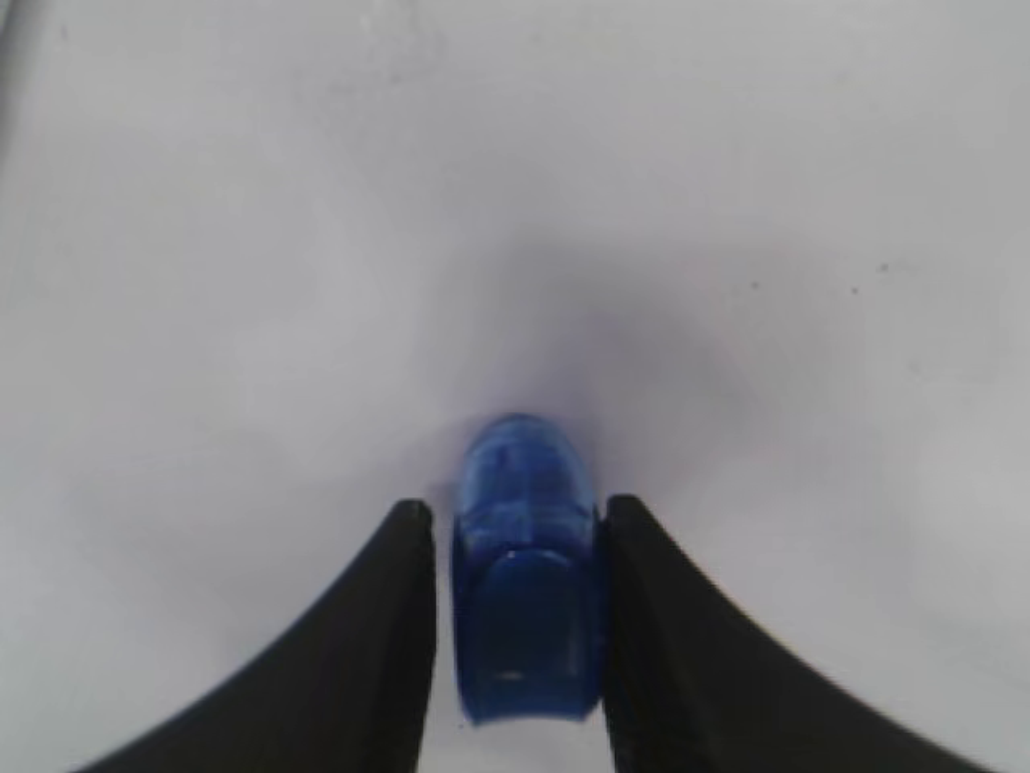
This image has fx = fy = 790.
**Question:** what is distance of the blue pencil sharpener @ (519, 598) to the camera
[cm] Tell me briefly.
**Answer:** Seen from the camera, the blue pencil sharpener @ (519, 598) lies at a depth of 9.8 cm.

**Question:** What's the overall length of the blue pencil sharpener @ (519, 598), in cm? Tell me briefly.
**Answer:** The true length of the blue pencil sharpener @ (519, 598), not its pixel size, is 4.3 cm.

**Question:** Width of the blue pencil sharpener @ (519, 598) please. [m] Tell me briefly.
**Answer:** Edge to edge, the blue pencil sharpener @ (519, 598) spans 0.019 m.

